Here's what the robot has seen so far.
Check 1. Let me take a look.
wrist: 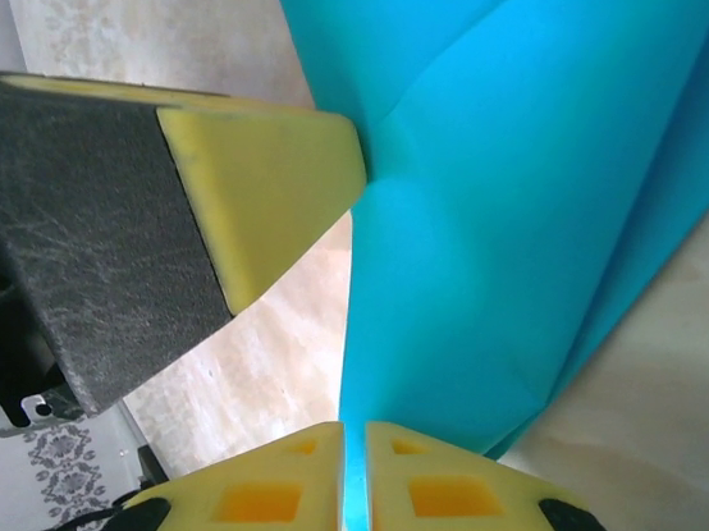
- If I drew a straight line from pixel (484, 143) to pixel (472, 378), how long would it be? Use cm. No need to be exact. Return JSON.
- {"estimate_cm": 4}
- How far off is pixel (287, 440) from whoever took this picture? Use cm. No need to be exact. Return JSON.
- {"estimate_cm": 8}
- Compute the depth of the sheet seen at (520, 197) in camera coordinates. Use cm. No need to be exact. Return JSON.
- {"estimate_cm": 7}
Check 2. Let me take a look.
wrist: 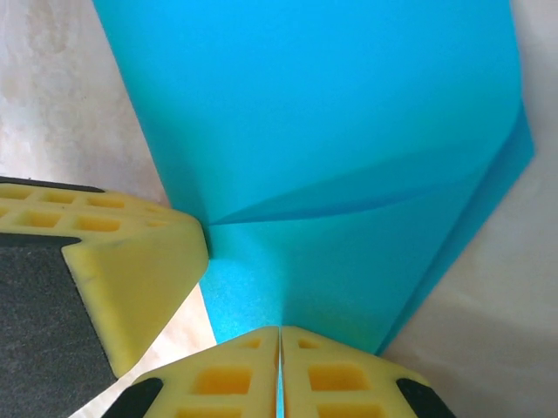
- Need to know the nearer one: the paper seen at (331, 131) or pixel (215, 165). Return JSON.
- {"estimate": "paper seen at (331, 131)"}
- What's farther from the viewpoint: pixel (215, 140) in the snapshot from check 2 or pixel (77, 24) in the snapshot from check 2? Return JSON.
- {"estimate": "pixel (77, 24) in the snapshot from check 2"}
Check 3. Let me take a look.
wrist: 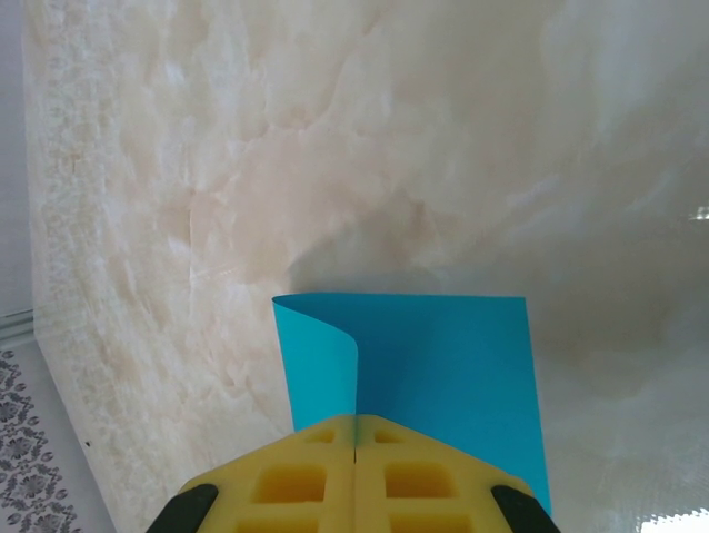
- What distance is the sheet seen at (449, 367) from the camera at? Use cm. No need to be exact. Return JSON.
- {"estimate_cm": 11}
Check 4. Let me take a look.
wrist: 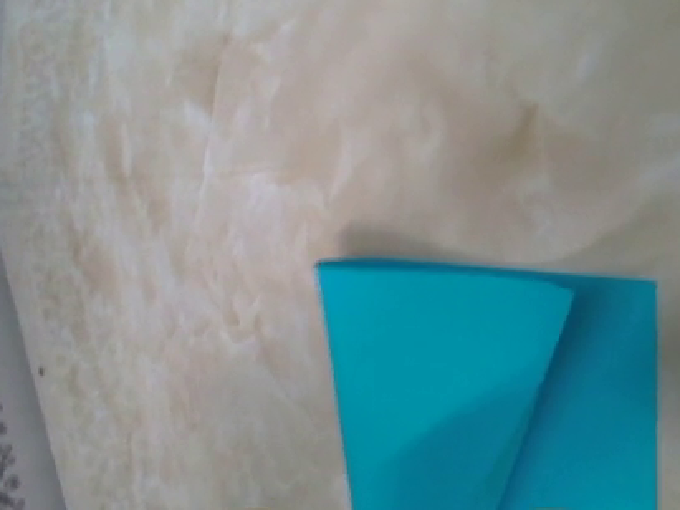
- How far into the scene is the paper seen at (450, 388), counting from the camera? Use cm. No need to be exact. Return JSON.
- {"estimate_cm": 15}
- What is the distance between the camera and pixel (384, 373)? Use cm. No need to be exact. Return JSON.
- {"estimate_cm": 17}
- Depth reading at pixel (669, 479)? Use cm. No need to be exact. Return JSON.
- {"estimate_cm": 10}
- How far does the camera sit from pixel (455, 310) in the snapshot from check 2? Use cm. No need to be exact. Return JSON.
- {"estimate_cm": 6}
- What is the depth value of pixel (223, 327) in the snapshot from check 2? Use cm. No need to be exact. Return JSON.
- {"estimate_cm": 11}
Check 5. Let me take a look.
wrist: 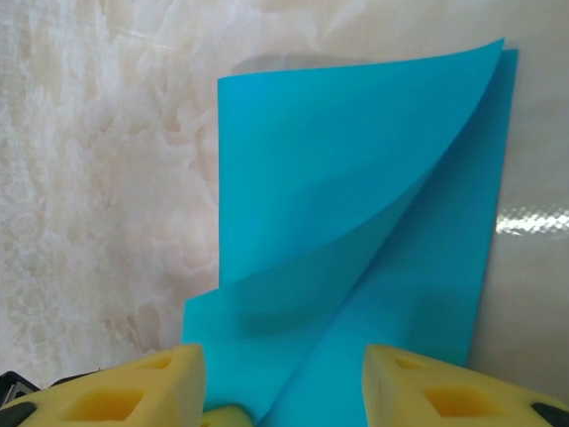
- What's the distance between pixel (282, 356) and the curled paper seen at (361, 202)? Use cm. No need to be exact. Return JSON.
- {"estimate_cm": 6}
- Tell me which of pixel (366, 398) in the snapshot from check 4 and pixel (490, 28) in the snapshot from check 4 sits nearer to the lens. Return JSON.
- {"estimate": "pixel (490, 28) in the snapshot from check 4"}
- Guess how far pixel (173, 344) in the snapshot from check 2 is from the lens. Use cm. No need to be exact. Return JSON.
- {"estimate_cm": 13}
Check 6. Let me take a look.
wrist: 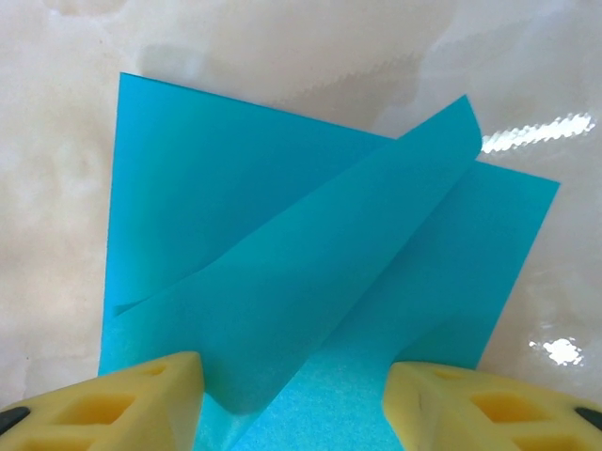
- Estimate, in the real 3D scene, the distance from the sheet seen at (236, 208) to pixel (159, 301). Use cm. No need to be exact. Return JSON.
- {"estimate_cm": 3}
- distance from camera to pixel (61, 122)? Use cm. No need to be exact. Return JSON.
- {"estimate_cm": 9}
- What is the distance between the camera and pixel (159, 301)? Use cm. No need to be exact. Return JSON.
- {"estimate_cm": 9}
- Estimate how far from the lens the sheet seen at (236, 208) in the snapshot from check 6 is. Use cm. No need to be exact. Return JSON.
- {"estimate_cm": 8}
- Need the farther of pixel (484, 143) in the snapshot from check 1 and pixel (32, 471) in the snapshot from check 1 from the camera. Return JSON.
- {"estimate": "pixel (32, 471) in the snapshot from check 1"}
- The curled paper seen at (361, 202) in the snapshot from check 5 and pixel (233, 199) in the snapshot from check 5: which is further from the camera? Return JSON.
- {"estimate": "pixel (233, 199) in the snapshot from check 5"}
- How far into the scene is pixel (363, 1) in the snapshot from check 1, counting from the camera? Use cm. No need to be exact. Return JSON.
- {"estimate_cm": 9}
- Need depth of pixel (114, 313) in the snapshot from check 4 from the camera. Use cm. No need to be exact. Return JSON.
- {"estimate_cm": 39}
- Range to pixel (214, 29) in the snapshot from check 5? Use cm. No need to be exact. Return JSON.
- {"estimate_cm": 15}
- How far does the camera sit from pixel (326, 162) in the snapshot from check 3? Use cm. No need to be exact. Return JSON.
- {"estimate_cm": 14}
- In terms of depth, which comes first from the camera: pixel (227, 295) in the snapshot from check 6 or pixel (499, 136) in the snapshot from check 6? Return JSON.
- {"estimate": "pixel (499, 136) in the snapshot from check 6"}
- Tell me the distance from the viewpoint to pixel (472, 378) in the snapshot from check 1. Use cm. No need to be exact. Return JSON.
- {"estimate_cm": 9}
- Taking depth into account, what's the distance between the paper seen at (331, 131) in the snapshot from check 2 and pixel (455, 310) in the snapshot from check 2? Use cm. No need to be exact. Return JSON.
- {"estimate_cm": 4}
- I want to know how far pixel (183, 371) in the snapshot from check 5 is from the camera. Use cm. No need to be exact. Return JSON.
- {"estimate_cm": 8}
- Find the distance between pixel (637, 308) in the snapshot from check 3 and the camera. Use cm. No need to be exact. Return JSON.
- {"estimate_cm": 9}
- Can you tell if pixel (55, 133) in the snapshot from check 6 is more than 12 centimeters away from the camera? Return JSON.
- {"estimate": false}
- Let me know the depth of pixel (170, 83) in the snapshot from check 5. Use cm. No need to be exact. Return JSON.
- {"estimate_cm": 17}
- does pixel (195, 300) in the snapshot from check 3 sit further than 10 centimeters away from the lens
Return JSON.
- {"estimate": true}
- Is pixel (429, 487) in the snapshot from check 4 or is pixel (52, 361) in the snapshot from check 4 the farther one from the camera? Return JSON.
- {"estimate": "pixel (52, 361) in the snapshot from check 4"}
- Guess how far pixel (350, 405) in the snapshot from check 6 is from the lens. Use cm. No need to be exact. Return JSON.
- {"estimate_cm": 9}
